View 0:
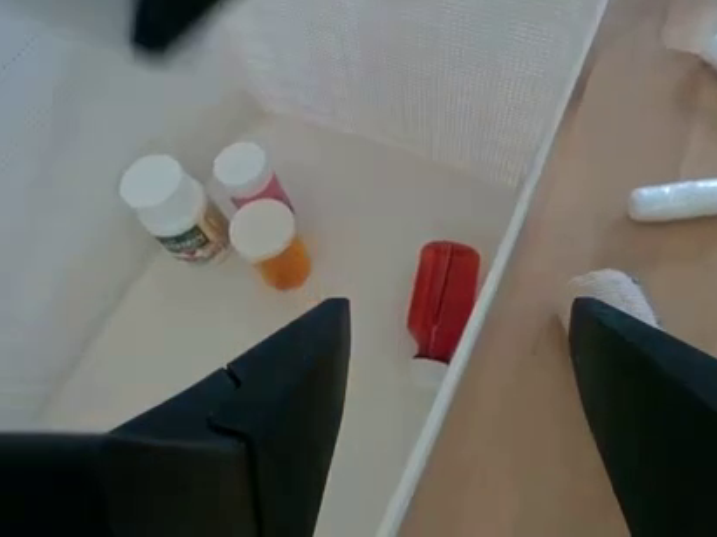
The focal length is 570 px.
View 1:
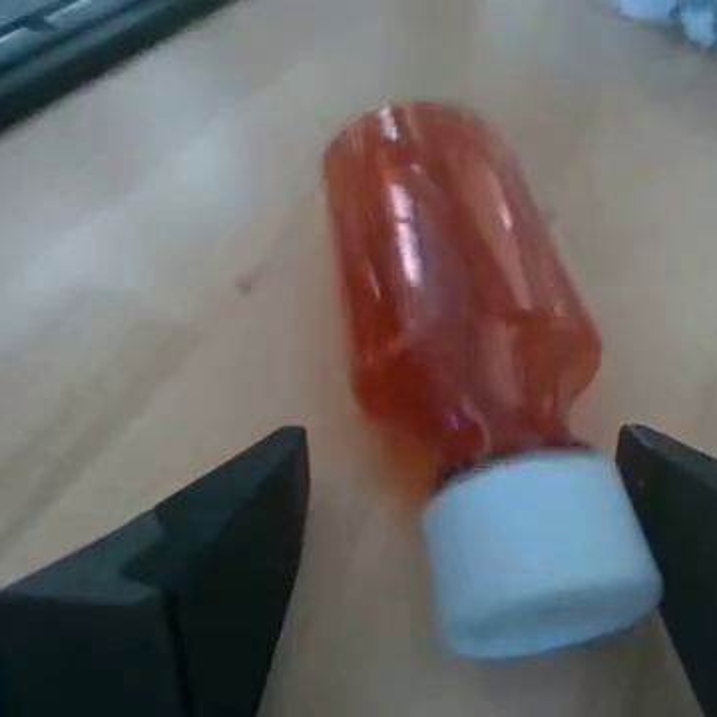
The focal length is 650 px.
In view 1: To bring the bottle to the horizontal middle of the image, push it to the left.
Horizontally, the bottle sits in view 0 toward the left.
